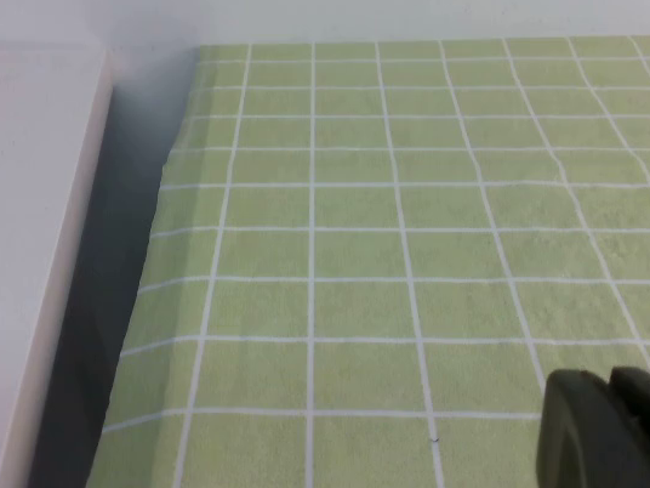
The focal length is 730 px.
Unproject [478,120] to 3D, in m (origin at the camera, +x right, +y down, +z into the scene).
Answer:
(0.102, -0.082, 0.491)

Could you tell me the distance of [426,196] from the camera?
42.4cm

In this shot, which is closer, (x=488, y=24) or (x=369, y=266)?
(x=369, y=266)

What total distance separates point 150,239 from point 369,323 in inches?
5.38

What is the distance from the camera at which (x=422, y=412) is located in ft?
0.993

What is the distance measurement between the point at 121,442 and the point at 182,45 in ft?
1.235

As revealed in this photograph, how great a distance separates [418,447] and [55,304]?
201 millimetres

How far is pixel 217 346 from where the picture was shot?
331 millimetres

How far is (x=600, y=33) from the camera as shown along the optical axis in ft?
1.922

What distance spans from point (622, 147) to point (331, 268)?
0.215m

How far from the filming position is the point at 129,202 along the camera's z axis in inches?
26.90

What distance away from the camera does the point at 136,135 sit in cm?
63.6

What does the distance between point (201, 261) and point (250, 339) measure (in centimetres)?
6.4

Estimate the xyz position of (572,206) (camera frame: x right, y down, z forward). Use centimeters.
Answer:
(13.9, -2.1, 41.5)

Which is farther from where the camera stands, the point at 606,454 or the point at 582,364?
the point at 582,364

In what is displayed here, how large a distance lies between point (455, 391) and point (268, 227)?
144mm

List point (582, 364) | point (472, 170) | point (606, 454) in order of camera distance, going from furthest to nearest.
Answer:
point (472, 170), point (582, 364), point (606, 454)

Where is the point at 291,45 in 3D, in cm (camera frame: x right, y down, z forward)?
(-2.7, -15.9, 58.4)

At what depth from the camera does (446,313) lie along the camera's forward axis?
34.8cm

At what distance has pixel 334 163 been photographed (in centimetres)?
45.3

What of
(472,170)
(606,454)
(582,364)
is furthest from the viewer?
(472,170)

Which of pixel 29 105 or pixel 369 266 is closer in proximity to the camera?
pixel 369 266

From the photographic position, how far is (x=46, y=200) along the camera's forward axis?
42.7 centimetres
